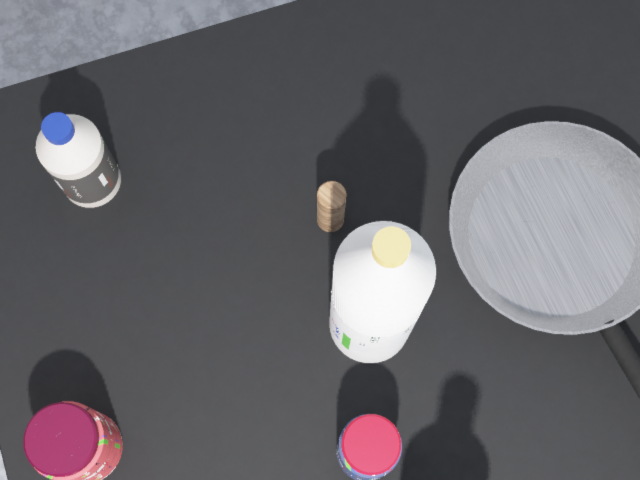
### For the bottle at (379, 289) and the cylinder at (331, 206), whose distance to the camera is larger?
the cylinder

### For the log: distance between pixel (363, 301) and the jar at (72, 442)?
31.4 centimetres

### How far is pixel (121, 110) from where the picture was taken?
111.1 centimetres

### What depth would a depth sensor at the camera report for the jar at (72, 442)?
89.0 centimetres

